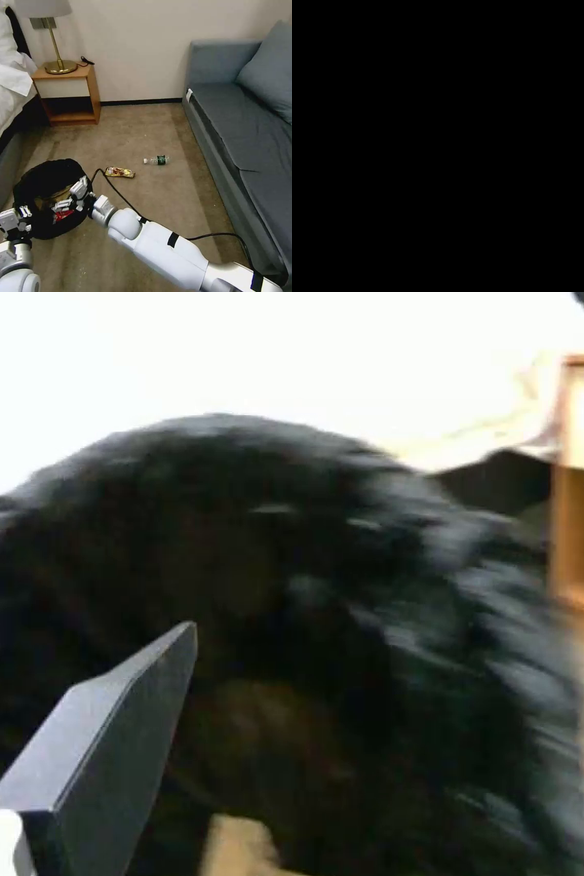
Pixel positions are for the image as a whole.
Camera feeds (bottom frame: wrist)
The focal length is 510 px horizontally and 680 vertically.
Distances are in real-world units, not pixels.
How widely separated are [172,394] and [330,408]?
20.9 centimetres

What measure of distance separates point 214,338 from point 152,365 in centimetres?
7.8

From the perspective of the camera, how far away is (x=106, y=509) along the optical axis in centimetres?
23.9

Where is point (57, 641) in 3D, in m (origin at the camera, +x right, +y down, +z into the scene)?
(-0.112, 0.021, 0.263)

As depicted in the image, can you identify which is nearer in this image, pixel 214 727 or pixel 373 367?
pixel 214 727

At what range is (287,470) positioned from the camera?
0.23 metres

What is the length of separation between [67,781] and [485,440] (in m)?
0.90

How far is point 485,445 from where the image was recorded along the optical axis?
871 millimetres

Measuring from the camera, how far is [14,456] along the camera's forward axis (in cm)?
47.5

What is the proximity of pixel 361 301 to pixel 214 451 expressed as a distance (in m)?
0.56

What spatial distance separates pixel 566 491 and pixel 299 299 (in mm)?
652

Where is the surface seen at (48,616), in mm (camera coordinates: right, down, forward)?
(-114, 11, 257)

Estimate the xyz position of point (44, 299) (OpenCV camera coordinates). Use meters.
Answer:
(-0.225, -0.197, 0.491)

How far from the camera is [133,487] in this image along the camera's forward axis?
0.23m

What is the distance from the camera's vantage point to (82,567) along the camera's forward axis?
251 mm

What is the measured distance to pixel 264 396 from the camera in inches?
23.98

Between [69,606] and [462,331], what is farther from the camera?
[462,331]

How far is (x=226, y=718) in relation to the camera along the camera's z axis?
1.029 ft

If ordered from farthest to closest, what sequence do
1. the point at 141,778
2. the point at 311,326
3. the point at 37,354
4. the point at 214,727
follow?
the point at 311,326 > the point at 37,354 > the point at 214,727 > the point at 141,778

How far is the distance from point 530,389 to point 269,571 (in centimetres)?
78.5

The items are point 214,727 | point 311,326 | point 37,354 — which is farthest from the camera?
point 311,326

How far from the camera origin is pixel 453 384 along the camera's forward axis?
31.11 inches

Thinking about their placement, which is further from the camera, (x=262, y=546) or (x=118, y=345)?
(x=118, y=345)
